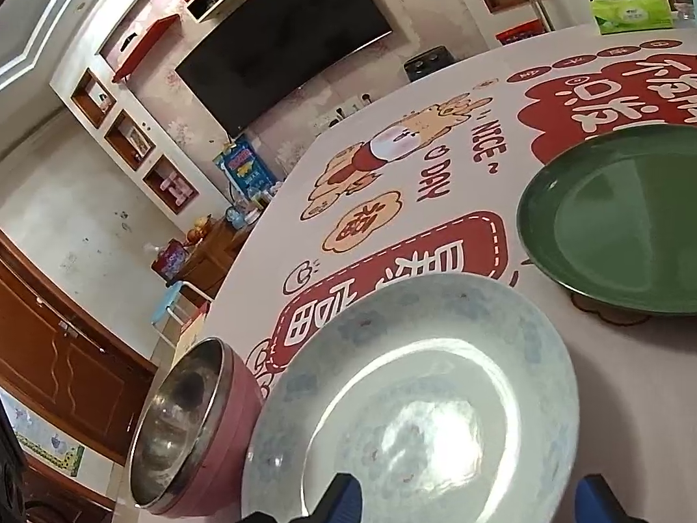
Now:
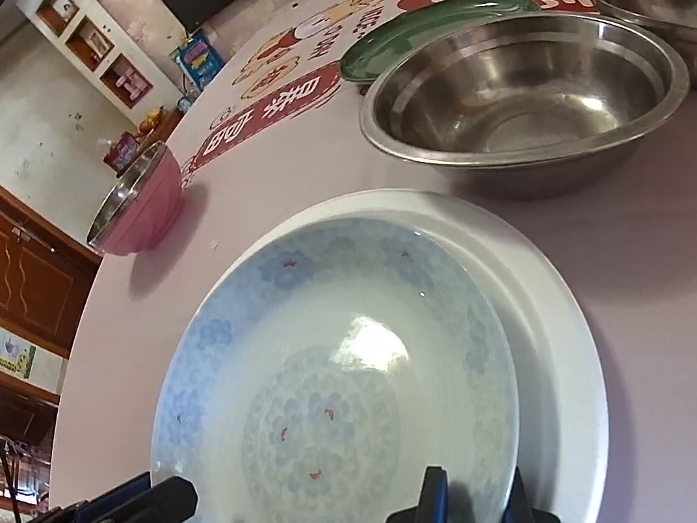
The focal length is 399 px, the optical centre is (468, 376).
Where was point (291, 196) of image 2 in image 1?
out of view
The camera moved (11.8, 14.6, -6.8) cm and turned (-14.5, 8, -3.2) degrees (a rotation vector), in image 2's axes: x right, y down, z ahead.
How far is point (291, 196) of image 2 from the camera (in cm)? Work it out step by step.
In image 1: out of view, so can't triangulate
Estimated depth ≈ 22.6 cm
